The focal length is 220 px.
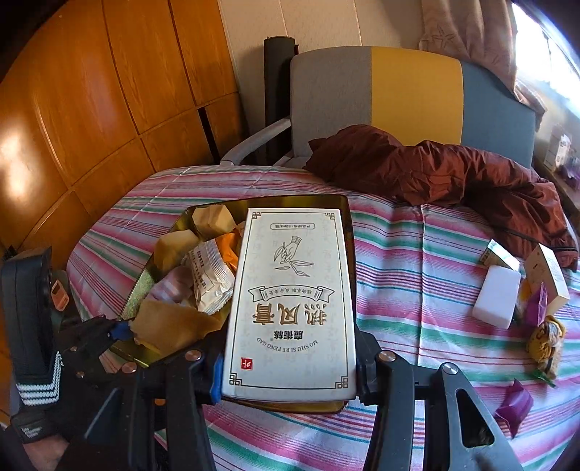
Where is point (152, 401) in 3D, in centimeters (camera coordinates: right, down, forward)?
(-5.4, 5.8, 6.1)

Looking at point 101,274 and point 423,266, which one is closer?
point 423,266

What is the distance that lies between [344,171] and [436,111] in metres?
0.64

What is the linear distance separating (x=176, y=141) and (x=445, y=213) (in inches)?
45.24

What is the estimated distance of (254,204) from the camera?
0.34 meters

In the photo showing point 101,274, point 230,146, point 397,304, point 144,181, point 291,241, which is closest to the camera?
point 291,241

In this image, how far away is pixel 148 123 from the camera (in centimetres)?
73.9

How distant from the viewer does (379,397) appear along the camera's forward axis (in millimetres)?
63

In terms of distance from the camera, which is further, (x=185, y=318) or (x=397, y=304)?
(x=397, y=304)

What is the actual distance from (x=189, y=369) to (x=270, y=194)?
401mm

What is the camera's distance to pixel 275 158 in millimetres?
1130

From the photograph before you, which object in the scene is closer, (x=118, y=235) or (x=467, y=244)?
(x=467, y=244)

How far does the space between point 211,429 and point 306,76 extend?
3.722ft

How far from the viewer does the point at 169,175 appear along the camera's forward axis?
0.66m

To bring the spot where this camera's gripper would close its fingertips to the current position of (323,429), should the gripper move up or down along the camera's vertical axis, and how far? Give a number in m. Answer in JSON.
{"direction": "down", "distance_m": 0.127}

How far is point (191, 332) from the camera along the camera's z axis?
14.7 cm

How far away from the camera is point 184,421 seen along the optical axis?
0.04 m

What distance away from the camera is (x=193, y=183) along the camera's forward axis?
1.831ft

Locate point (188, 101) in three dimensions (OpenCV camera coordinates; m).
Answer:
(-0.526, -0.796, 0.876)

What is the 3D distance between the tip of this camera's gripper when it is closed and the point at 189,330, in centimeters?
8.0

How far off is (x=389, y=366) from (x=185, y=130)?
4.095 feet

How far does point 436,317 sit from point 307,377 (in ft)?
0.70

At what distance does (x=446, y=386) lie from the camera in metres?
0.05

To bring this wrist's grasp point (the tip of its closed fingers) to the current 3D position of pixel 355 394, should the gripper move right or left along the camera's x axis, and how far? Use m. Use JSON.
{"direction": "right", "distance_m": 0.025}

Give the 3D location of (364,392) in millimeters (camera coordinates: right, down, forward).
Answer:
(27, 49, 65)

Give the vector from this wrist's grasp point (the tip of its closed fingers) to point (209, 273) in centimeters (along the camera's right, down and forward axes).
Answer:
(-8.8, -1.6, 10.5)

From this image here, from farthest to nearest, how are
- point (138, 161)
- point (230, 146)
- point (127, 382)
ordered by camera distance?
point (230, 146), point (138, 161), point (127, 382)
